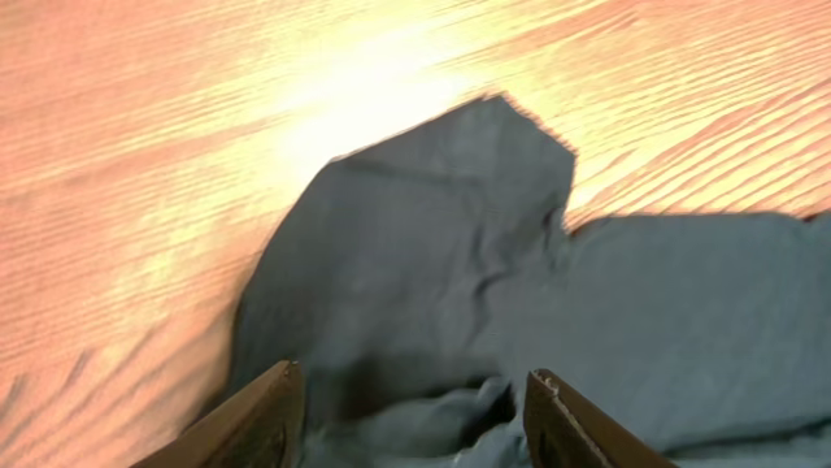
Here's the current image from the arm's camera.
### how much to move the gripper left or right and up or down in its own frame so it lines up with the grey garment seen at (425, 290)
Right: 0.005 metres, down: 0.068 metres.

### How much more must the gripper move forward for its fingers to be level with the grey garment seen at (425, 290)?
0.141 metres.

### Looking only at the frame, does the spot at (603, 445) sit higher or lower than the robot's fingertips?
Lower.

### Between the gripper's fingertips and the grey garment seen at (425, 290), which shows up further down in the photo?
The gripper's fingertips.

